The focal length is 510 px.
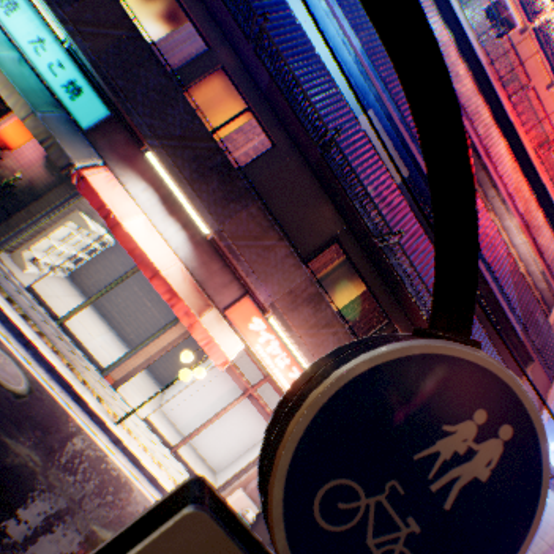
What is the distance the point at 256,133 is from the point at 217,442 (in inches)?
364

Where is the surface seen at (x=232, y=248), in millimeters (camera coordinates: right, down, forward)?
(-925, -548, 11899)

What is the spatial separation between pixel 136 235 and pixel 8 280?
2911 mm

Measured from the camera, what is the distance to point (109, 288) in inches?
510

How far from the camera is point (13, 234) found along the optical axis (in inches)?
499

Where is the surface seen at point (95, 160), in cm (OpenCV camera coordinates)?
(-389, -242, 1238)

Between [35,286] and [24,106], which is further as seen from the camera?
[35,286]

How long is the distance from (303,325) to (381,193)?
13.1 ft

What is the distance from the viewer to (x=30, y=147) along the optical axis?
1308 centimetres

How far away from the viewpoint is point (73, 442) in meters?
8.93

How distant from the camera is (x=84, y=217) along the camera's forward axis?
1417cm

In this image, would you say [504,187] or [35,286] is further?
[504,187]

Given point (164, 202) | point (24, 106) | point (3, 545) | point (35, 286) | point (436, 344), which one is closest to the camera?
point (436, 344)

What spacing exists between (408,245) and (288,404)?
12.7 m

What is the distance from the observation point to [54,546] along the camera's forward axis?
6.09 metres

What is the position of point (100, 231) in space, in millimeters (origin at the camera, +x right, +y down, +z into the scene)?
(-4877, -1128, 15493)

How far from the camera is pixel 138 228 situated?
1228 centimetres

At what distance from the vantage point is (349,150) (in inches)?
509

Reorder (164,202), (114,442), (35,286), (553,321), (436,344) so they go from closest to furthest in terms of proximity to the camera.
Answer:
(436,344)
(114,442)
(164,202)
(35,286)
(553,321)

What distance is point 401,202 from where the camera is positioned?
44.5ft

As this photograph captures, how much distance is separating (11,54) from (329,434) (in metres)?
13.4

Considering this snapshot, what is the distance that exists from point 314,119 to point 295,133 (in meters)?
0.71

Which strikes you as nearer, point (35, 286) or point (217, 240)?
point (217, 240)
